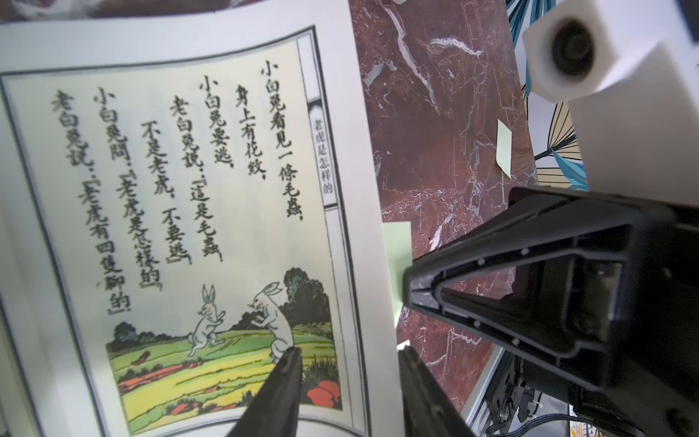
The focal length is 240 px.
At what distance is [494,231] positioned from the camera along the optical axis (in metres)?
0.11

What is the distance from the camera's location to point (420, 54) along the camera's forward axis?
265 mm

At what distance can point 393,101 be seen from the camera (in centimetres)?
23.8

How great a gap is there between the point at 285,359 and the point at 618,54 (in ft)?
0.48

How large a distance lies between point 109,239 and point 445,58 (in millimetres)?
346

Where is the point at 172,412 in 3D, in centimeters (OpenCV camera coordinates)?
(-8.2, 8.5, 11.3)

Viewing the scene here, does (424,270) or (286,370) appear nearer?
(286,370)

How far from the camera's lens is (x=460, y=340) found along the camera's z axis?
296 mm

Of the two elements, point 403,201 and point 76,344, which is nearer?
point 76,344

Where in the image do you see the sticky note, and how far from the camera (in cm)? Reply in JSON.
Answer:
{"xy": [397, 246], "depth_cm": 11.6}

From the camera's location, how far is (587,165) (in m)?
0.12

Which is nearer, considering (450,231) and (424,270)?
(424,270)

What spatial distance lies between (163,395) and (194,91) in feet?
0.43

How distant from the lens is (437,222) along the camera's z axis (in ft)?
0.90

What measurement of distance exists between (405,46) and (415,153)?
0.335 ft

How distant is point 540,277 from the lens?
0.11 m

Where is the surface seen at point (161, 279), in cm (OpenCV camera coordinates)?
(-8.6, 2.7, 11.2)

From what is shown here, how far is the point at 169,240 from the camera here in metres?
0.11
